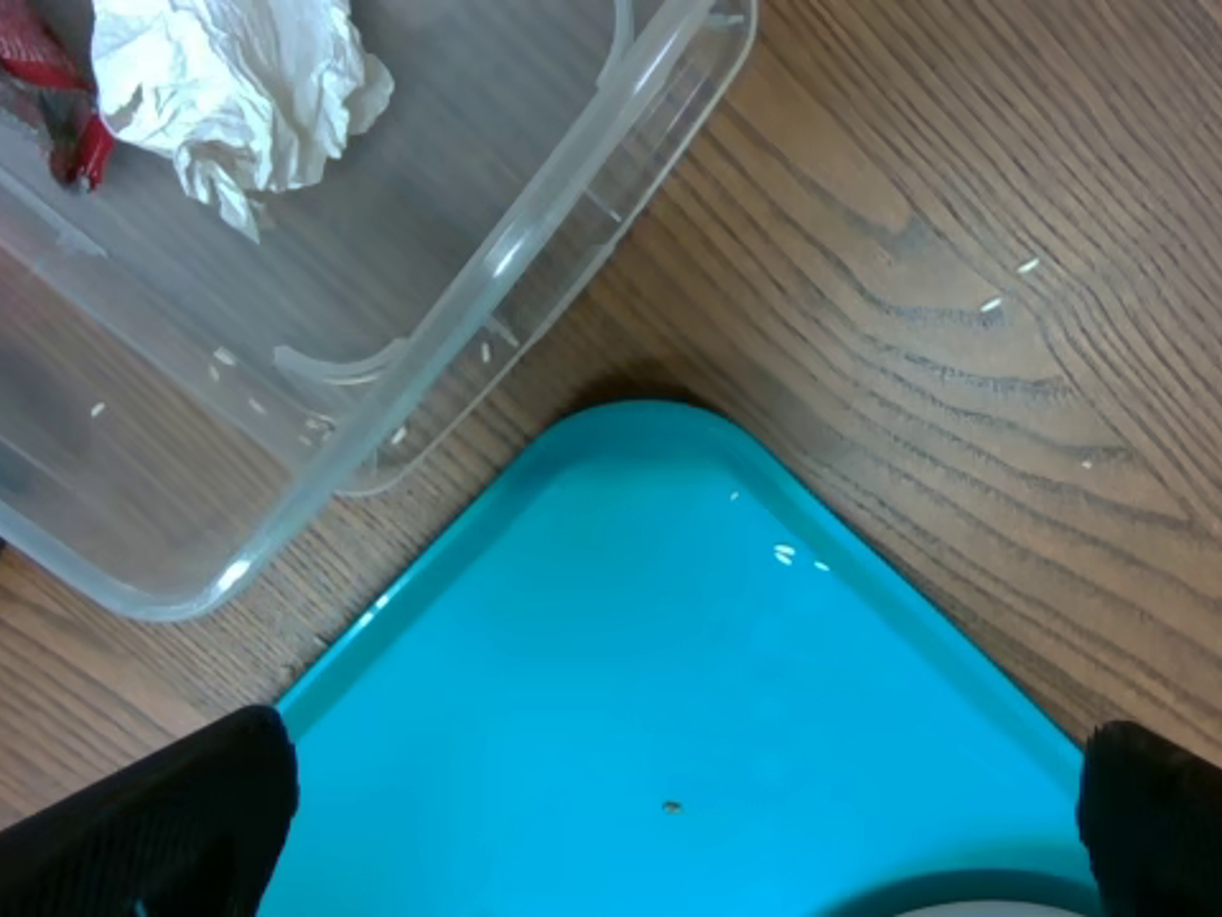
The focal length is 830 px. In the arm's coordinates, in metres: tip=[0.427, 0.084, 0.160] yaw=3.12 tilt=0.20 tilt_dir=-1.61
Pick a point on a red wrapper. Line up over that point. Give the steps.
Red wrapper: at (26, 59)
Spot straight below the gripper: (688, 439)
Offset right in the picture ≈ -0.178 m
Offset up in the picture ≈ 0.102 m
Picture right, in the arm's axes = (cos(yaw), sin(yaw)) = (cos(3.12), sin(3.12)) = (-1.000, 0.022)
Picture up, in the arm's axes = (-sin(yaw), cos(yaw)) = (-0.022, -1.000)
Move = offset right * picture right + offset up * picture up = -0.178 * (-1.000, 0.022) + 0.102 * (-0.022, -1.000) = (0.176, -0.106) m
New position = tip + move = (0.427, 0.084) + (0.176, -0.106) = (0.603, -0.022) m
Length of the move = sqrt(0.176^2 + (-0.106)^2) = 0.205 m
Lined up before the move (within 0.02 m)? 0.205 >= 0.02, so no
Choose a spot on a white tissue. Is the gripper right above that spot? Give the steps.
White tissue: at (230, 92)
Spot straight below the gripper: (688, 439)
Offset right in the picture ≈ -0.107 m
Offset up in the picture ≈ 0.090 m
Picture right, in the arm's axes = (cos(yaw), sin(yaw)) = (cos(3.12), sin(3.12)) = (-1.000, 0.022)
Picture up, in the arm's axes = (-sin(yaw), cos(yaw)) = (-0.022, -1.000)
Move = offset right * picture right + offset up * picture up = -0.107 * (-1.000, 0.022) + 0.090 * (-0.022, -1.000) = (0.105, -0.092) m
New position = tip + move = (0.427, 0.084) + (0.105, -0.092) = (0.532, -0.008) m
Length of the move = sqrt(0.105^2 + (-0.092)^2) = 0.140 m
Lined up (within 0.02 m)? 0.140 >= 0.02, so no
